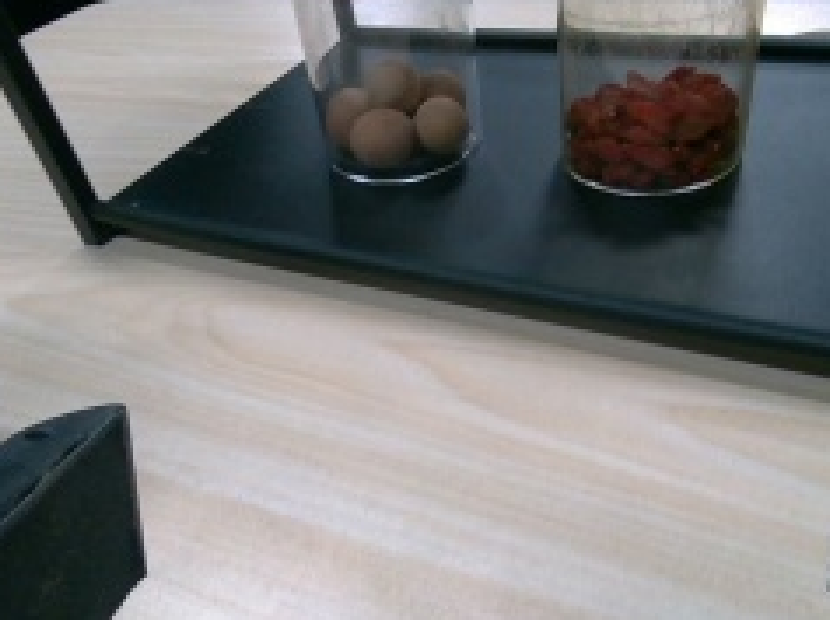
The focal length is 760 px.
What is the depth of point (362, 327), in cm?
24.7
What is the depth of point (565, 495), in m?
0.19
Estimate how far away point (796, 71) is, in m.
0.32
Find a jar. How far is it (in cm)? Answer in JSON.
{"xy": [383, 12], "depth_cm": 25.3}
